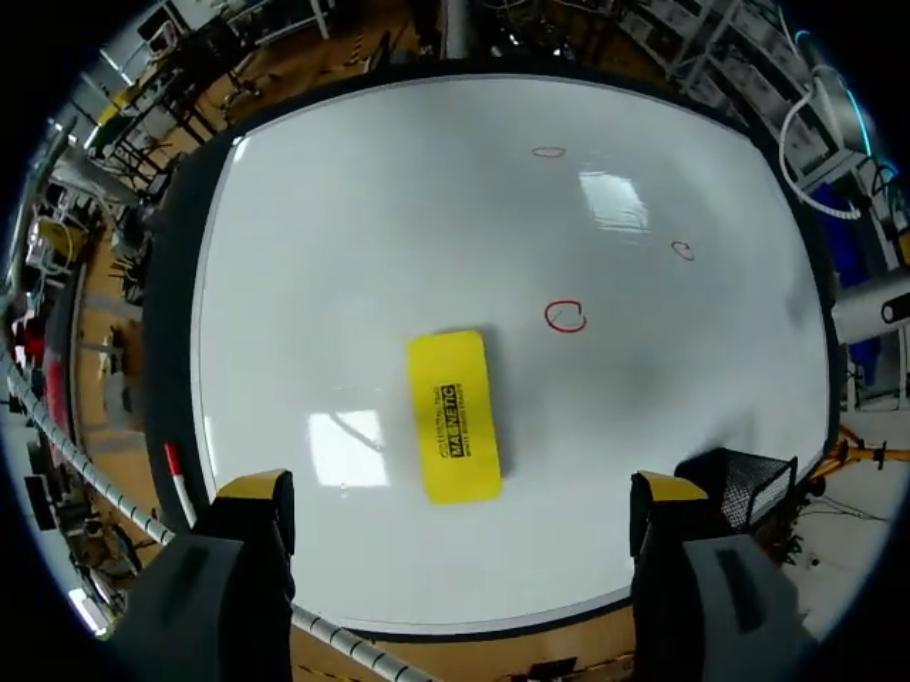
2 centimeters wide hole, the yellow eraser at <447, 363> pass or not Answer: no
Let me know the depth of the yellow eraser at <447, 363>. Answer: Its depth is about 18.0 centimeters.
